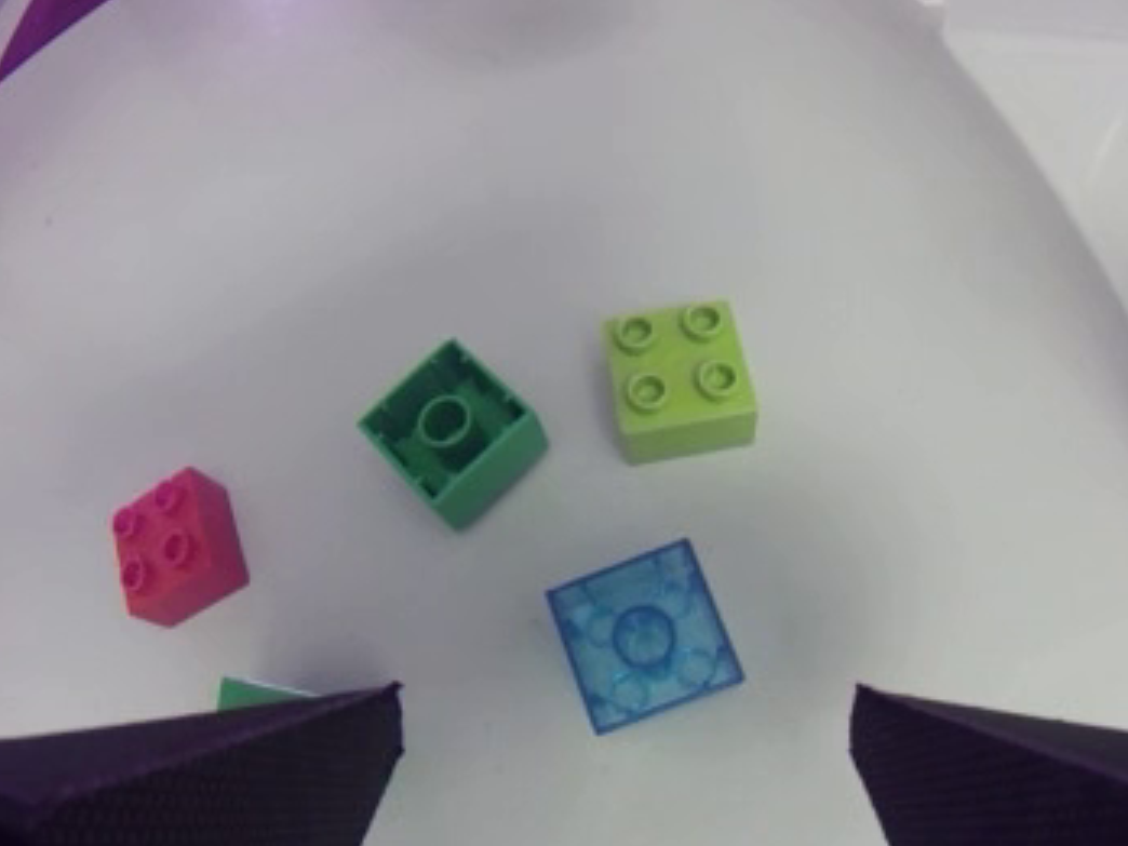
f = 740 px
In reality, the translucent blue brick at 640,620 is 31 mm wide.
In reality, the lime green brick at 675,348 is 30 mm wide.
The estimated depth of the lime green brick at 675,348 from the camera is 170 mm.
